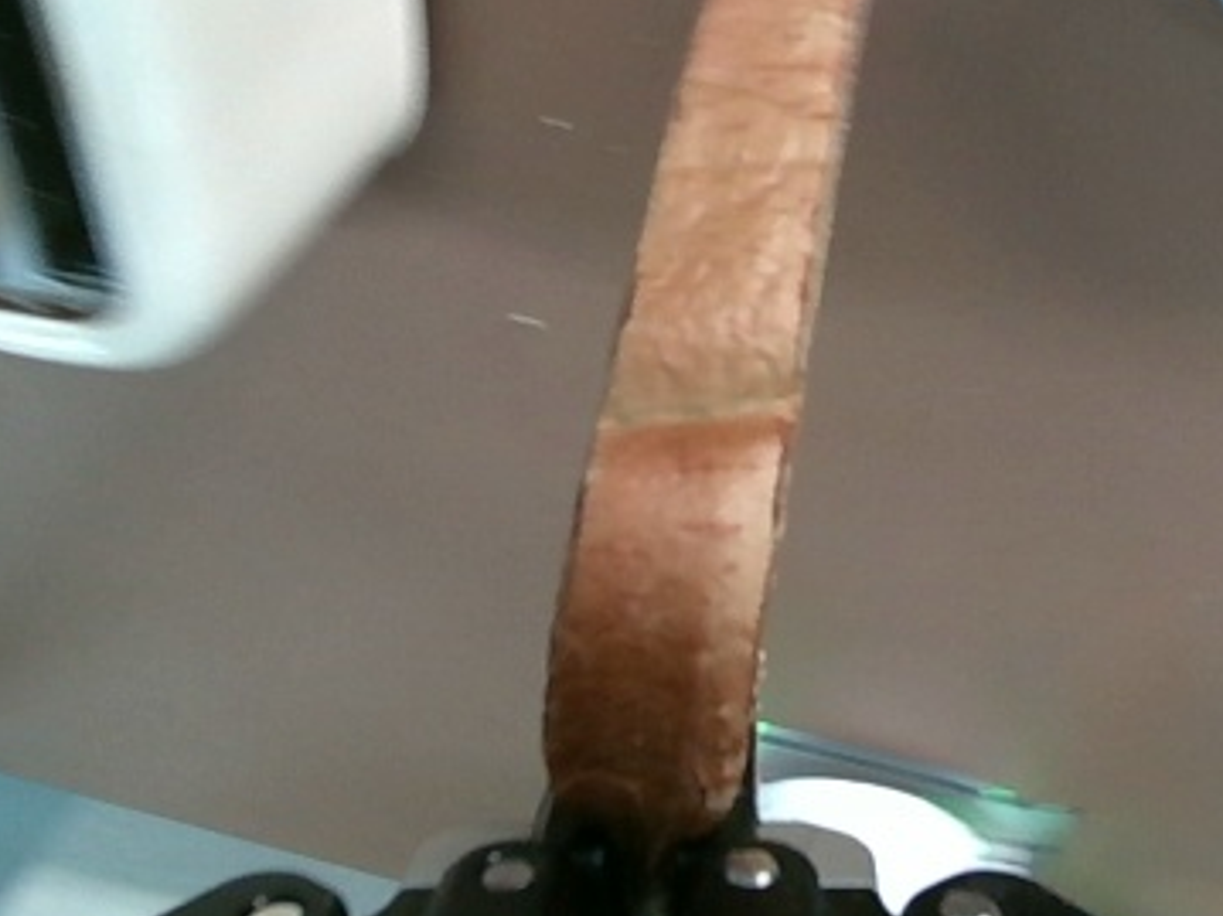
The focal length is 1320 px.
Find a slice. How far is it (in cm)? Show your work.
Position in the image: (727, 291)
Opposite edges: (636, 278), (814, 307)
Size in the image = √((814 − 636)² + (307 − 278)²) = 180 px
Physical size ≈ 1.8 cm
Depth = focal length × physical size / size in the image = 1320 × 1.8 / 180 = 13.2 cm
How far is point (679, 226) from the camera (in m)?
0.132
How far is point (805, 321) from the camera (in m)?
0.128
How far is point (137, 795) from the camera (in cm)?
88.1
